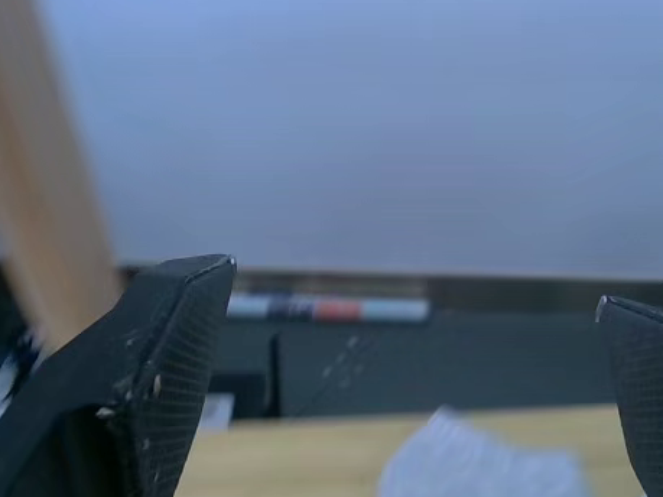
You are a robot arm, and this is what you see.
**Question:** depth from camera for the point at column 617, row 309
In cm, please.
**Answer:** Approximately 9.9cm.

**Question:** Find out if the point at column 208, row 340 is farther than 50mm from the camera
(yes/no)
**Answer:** Yes.

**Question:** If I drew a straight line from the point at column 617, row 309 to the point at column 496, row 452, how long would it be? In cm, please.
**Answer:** Approximately 20.5cm.

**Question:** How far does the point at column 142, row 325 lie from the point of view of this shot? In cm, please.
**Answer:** Approximately 7.1cm.

